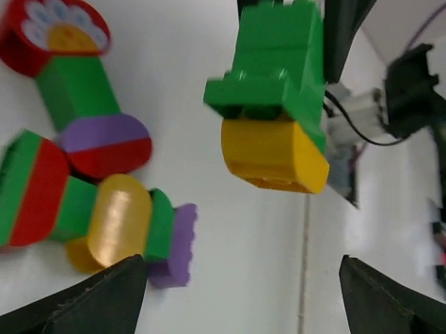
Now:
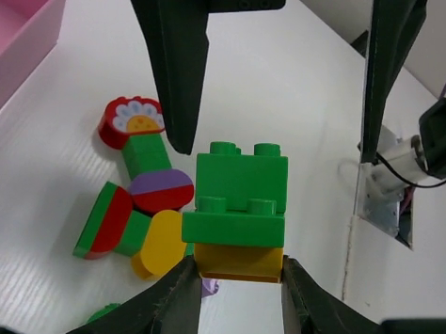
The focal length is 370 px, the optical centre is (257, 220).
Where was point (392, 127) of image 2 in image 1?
[341, 76]
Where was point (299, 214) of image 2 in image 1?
hidden
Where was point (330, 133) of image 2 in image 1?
hidden
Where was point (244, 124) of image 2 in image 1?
[198, 56]
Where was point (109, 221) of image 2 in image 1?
[35, 194]
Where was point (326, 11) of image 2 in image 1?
out of view
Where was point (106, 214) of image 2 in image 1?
[29, 182]
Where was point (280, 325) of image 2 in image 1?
[249, 306]
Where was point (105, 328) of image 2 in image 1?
on the gripper
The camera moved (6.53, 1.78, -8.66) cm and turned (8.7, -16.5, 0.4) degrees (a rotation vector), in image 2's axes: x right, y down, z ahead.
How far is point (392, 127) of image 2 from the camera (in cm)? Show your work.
In image 1: (341, 76)
Lens distortion: small
Corrected for the turn = (341, 76) rotated by (-8.7, 16.5, -0.4) degrees = (456, 125)
Parallax in x = 456 − 392 = 64 px
Pixels from centre = 456 − 257 = 199 px
Depth = (focal length × move right − pixels from centre × move ahead) ÷ parallax = (370 × 6.53 − 199 × (-8.66)) ÷ 64 = (2416.1 − (-1723.34)) ÷ 64 = 4139.44 ÷ 64 = 64.7 cm
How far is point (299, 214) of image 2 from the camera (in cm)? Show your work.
In image 1: hidden, so can't triangulate
Depth by eye ≈ 47.7 cm
